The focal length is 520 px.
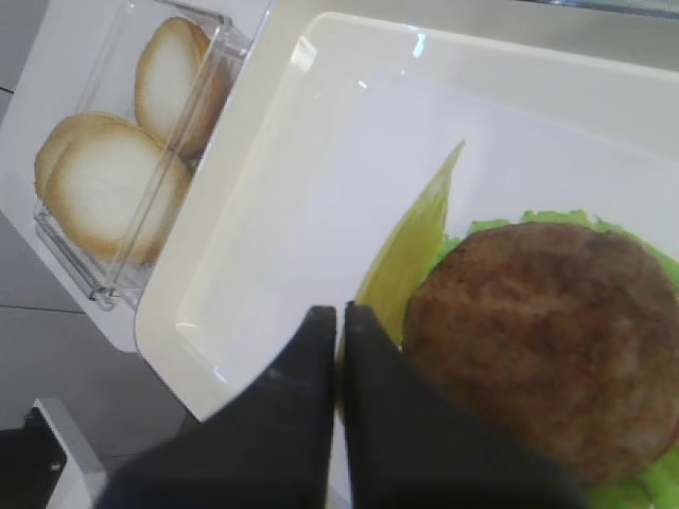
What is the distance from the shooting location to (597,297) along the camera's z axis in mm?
160

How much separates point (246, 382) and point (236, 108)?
0.167 m

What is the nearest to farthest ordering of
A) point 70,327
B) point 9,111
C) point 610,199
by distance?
point 610,199 → point 9,111 → point 70,327

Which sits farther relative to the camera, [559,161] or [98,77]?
[98,77]

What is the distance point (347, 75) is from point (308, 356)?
0.241m

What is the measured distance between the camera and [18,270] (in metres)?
1.034

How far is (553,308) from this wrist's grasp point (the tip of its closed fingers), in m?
0.083

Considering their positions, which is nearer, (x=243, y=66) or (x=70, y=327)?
(x=243, y=66)

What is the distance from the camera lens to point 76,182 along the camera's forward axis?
338 mm

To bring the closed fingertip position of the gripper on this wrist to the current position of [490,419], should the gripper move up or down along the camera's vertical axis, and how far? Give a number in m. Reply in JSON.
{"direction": "down", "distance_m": 0.035}

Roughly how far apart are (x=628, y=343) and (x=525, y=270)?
0.037m

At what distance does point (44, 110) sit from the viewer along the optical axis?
21.91 inches

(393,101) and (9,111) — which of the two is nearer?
(393,101)

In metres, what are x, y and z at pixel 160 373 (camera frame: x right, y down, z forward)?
(-0.111, 0.083, 0.318)

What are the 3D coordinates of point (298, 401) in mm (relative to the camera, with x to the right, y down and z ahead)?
(-6, 24, 75)

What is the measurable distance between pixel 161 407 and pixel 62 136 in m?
1.256

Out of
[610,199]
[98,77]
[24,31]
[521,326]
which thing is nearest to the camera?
[521,326]

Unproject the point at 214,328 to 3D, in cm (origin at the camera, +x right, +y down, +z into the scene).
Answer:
(-8.1, 5.7, 32.8)

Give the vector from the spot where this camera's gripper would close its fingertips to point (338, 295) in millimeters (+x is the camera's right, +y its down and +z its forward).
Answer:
(-1, 5, 151)

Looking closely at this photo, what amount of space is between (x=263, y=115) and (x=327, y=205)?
87 millimetres

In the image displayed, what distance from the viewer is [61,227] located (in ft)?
1.164

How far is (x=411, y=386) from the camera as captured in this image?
0.266 feet

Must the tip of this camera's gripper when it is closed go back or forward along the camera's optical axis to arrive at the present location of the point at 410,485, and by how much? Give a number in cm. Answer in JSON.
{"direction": "back", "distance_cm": 7.2}

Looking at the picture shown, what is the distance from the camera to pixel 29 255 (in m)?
1.032

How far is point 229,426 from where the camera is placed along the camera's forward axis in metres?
0.068

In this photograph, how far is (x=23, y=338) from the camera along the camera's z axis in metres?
1.103

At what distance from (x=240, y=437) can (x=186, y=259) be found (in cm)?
29.3
